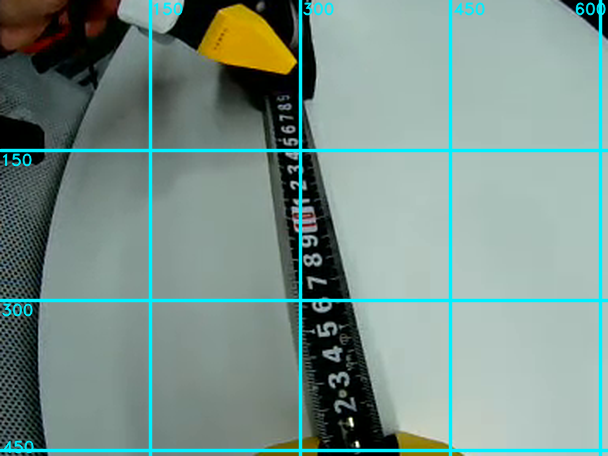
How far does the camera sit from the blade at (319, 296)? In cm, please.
12.2 cm
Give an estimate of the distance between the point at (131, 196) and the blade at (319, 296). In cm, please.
14.7 cm
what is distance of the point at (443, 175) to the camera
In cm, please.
16.5 cm
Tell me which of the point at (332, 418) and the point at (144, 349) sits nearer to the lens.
The point at (332, 418)
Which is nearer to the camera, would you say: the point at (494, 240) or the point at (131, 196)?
The point at (494, 240)
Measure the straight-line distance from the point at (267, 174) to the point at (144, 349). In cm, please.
11.2 cm
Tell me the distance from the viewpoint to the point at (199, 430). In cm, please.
12.7 cm
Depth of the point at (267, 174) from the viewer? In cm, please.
18.2 cm
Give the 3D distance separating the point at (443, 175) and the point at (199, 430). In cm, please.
17.4 cm
